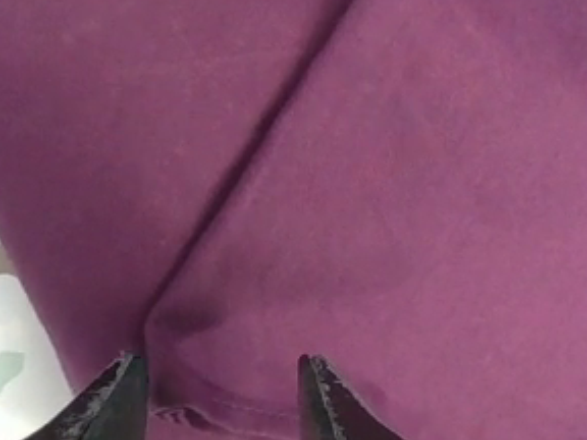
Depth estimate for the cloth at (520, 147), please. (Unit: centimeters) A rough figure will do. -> 18
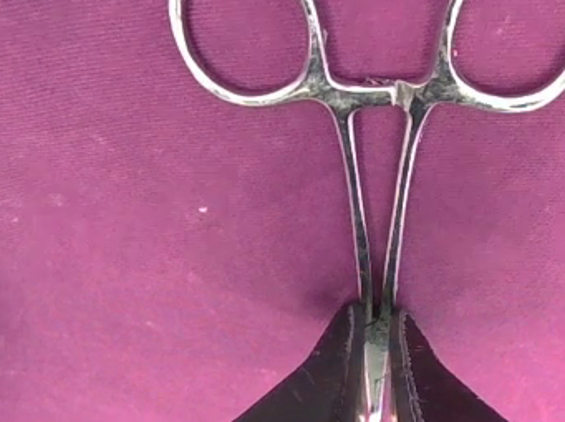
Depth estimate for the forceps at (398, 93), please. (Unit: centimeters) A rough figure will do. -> 11
